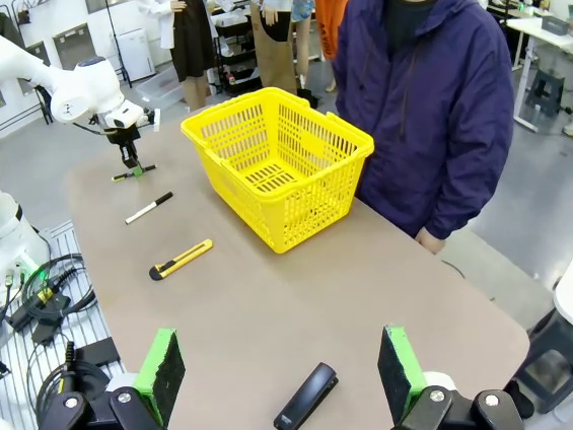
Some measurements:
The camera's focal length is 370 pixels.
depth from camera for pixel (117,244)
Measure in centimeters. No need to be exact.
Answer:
78 centimeters
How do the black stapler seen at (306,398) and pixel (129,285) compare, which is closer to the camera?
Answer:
the black stapler seen at (306,398)
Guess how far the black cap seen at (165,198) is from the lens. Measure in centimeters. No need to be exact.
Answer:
87 centimeters
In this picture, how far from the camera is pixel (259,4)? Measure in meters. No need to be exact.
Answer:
1.95 meters
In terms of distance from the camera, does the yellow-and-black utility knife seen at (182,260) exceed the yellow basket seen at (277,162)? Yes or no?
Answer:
no
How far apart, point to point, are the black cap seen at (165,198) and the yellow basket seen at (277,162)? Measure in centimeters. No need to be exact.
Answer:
30 centimeters
